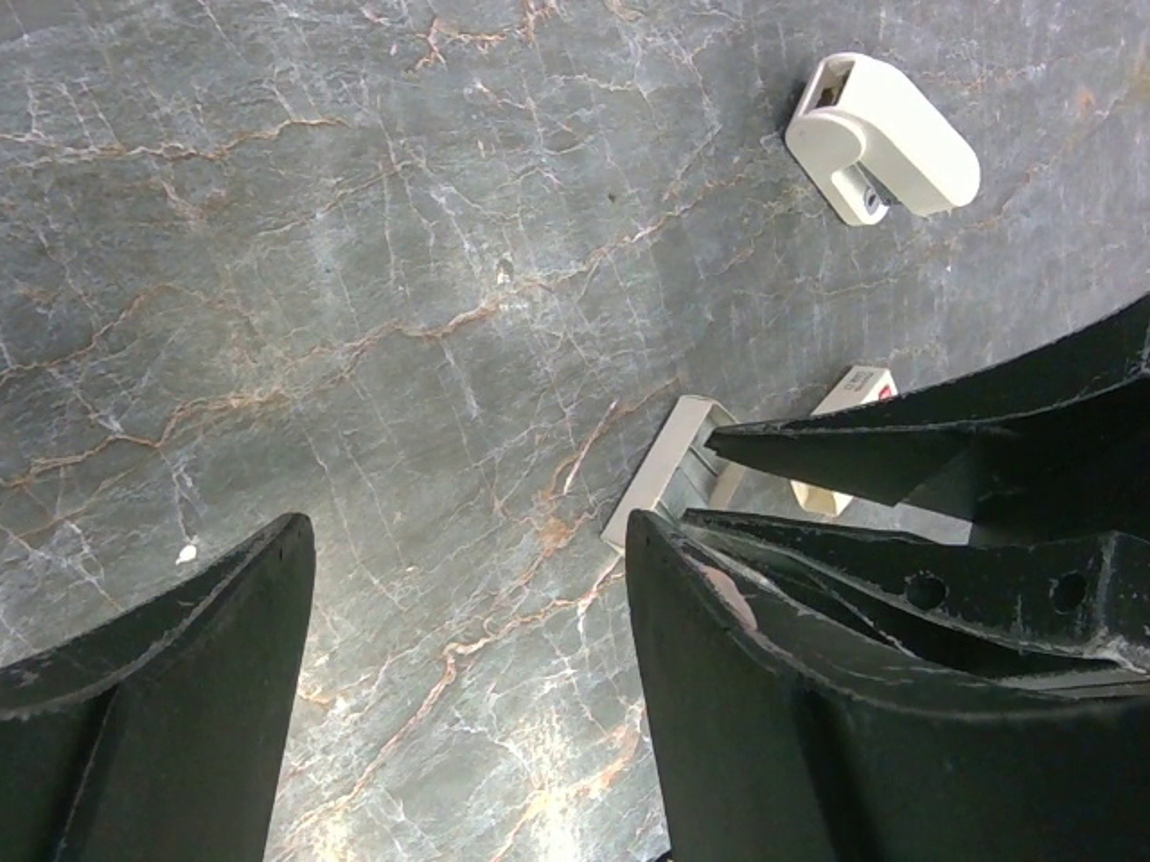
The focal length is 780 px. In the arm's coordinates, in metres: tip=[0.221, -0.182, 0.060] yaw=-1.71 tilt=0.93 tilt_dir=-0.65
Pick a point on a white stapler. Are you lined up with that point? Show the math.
White stapler: pixel (868, 133)
Where the gripper would land if it went straight down: (351, 490)
Error right in the picture ≈ 0.169 m
Error up in the picture ≈ 0.103 m
Picture right, in the arm's axes = (cos(yaw), sin(yaw)) = (cos(-1.71), sin(-1.71)) = (-0.139, -0.990)
Picture up, in the arm's axes = (-sin(yaw), cos(yaw)) = (0.990, -0.139)
Move = error right · picture right + error up · picture up = 0.169 · (-0.139, -0.990) + 0.103 · (0.990, -0.139) = (0.078, -0.182) m
Goal = tip + move = (0.221, -0.182) + (0.078, -0.182) = (0.299, -0.364) m
Length of the move = √(0.078² + (-0.182)²) = 0.198 m
Lined up (within 0.02 m)? 0.198 ≥ 0.02, so no
